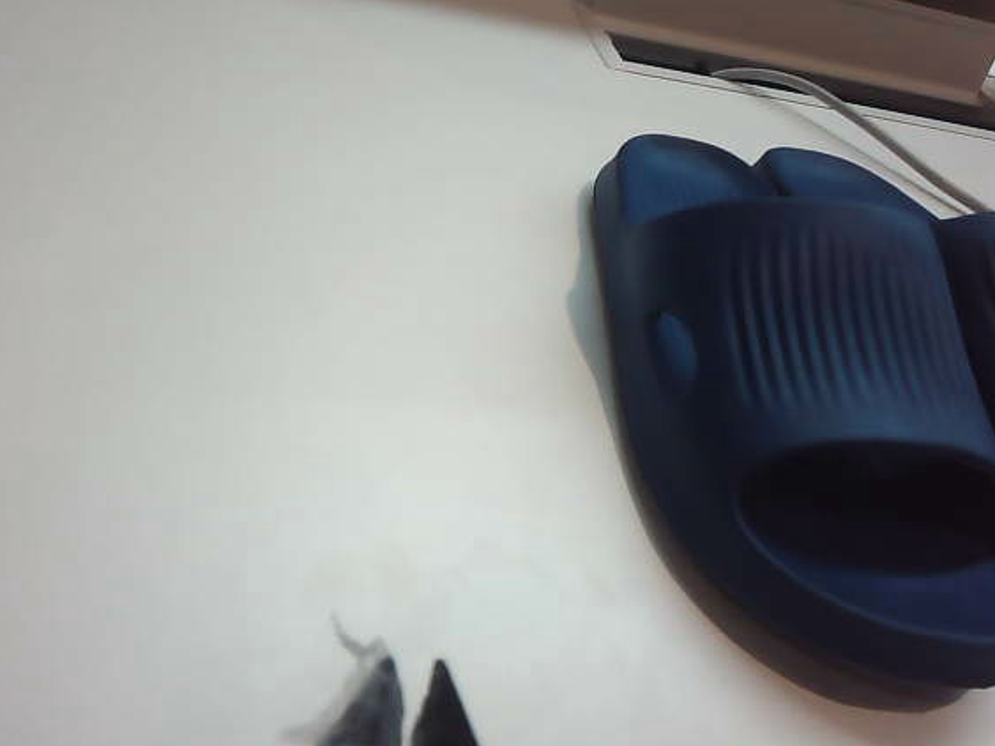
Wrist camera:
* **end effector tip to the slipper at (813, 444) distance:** 175 mm
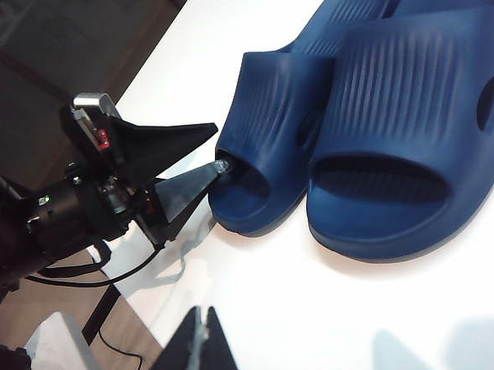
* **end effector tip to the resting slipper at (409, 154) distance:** 162 mm
